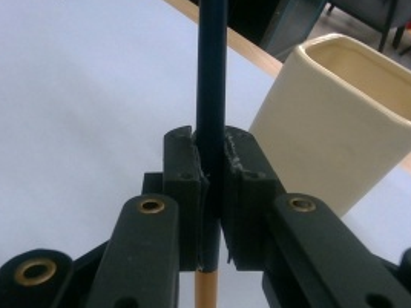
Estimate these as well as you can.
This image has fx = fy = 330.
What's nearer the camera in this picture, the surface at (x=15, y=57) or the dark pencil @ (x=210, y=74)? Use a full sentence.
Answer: Measured from the camera, the closer of the surface at (x=15, y=57) and the dark pencil @ (x=210, y=74) is the dark pencil @ (x=210, y=74).
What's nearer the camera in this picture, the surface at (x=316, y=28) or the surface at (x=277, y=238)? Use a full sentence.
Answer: Measured from the camera, the closer of the surface at (x=316, y=28) and the surface at (x=277, y=238) is the surface at (x=277, y=238).
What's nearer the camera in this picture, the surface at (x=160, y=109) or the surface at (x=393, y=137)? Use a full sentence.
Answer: Measured from the camera, the closer of the surface at (x=160, y=109) and the surface at (x=393, y=137) is the surface at (x=393, y=137).
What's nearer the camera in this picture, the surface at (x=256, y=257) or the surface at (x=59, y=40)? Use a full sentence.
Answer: Measured from the camera, the closer of the surface at (x=256, y=257) and the surface at (x=59, y=40) is the surface at (x=256, y=257).
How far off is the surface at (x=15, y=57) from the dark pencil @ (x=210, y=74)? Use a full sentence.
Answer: The actual distance between the dark pencil @ (x=210, y=74) and the surface at (x=15, y=57) is close to 261 millimeters.
